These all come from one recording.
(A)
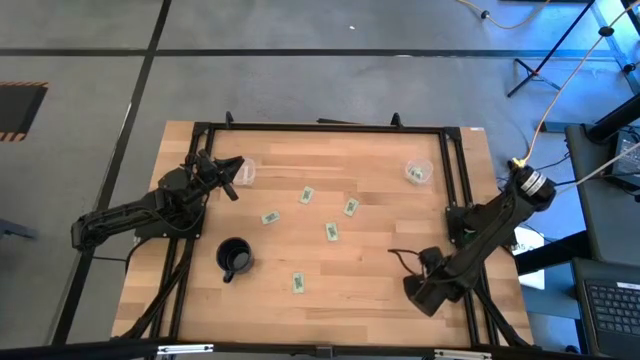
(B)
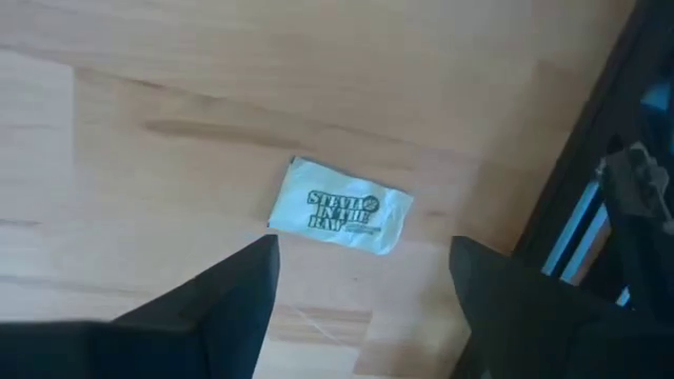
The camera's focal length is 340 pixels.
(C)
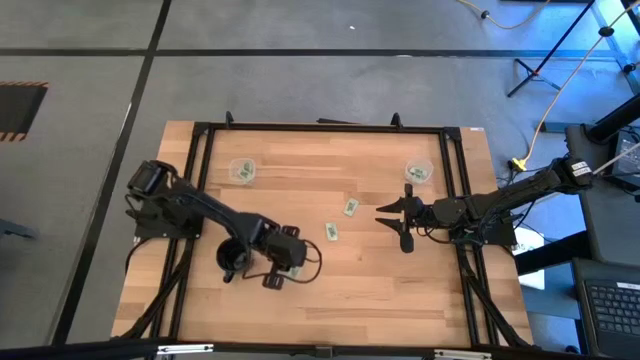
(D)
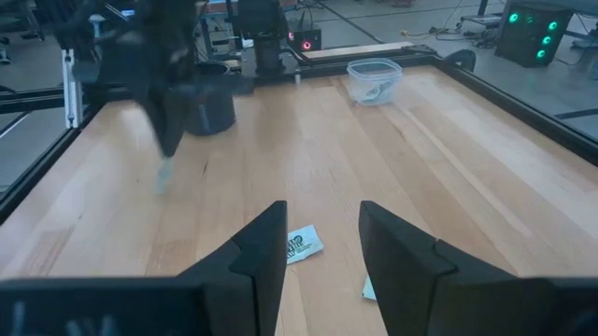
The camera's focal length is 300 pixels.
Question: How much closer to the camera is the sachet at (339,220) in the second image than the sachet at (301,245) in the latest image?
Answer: 14.9 centimetres.

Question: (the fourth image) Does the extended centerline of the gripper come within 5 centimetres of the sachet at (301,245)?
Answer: Nope.

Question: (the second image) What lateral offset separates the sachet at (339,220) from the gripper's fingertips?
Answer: Left 1.0 centimetres.

